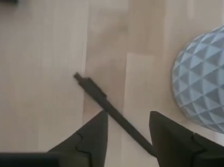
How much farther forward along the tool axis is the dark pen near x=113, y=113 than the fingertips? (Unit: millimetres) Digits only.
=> 75
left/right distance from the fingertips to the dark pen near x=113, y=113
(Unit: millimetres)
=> left 7
